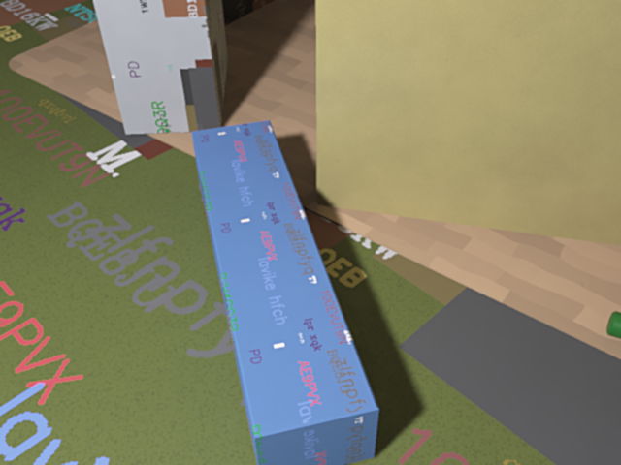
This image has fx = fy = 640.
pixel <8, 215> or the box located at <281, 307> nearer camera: the box located at <281, 307>
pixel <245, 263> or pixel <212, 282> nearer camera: pixel <245, 263>
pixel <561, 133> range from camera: 0.295 m
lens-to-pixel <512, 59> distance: 0.277 m
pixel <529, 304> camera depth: 0.301 m
